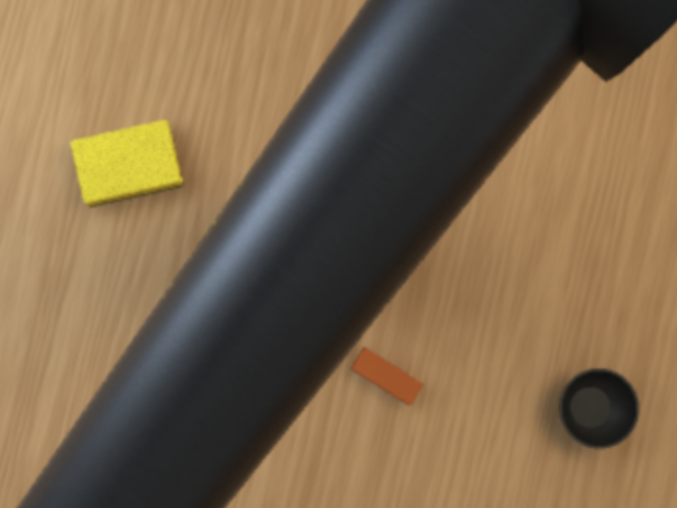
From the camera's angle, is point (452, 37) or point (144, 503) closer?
point (452, 37)

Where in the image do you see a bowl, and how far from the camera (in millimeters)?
(598, 408), 1066 millimeters

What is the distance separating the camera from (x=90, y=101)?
105.7 cm

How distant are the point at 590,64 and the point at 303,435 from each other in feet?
2.346

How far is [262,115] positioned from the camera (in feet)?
3.523

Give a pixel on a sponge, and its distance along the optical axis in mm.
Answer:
(127, 163), 1024 mm

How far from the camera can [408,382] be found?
1036 millimetres

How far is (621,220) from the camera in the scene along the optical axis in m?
1.098

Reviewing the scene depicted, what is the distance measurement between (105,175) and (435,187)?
70.9 centimetres

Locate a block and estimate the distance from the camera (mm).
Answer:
[386,377], 1035 mm

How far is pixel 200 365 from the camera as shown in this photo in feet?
1.285

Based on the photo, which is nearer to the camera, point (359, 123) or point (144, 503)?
point (359, 123)

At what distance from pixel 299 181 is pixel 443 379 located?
713mm

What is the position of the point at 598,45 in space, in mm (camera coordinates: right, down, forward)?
(94, -76, 365)

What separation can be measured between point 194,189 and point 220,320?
26.94 inches

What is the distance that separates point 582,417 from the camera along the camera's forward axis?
106.3cm

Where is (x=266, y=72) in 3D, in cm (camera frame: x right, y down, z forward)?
(-8.1, -20.1, 108.0)

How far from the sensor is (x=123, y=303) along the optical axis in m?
1.033

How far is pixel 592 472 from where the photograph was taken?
1.061 metres
